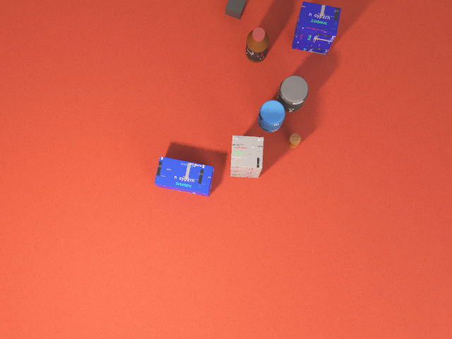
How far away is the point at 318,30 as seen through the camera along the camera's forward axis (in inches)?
61.40

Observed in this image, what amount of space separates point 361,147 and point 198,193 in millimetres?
435

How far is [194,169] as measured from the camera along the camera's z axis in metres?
1.606

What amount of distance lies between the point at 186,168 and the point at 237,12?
1.413 feet

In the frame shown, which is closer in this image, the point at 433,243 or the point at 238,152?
the point at 238,152

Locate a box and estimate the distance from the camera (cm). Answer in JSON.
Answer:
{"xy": [316, 27], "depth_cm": 156.0}

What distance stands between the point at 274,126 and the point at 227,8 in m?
0.338

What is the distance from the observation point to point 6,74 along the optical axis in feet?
5.641

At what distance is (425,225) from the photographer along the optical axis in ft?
5.466

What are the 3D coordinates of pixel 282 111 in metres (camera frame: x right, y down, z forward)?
(0.136, -0.141, 1.600)

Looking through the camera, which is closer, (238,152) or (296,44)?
(238,152)

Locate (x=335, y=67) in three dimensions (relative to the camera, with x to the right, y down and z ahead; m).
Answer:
(0.286, -0.266, 1.720)

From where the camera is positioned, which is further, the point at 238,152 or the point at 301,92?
the point at 301,92

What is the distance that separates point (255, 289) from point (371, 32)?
2.410ft

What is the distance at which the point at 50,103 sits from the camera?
170.9 centimetres

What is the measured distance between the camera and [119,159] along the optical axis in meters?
1.690

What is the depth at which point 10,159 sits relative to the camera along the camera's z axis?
66.55 inches

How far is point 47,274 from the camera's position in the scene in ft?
5.422
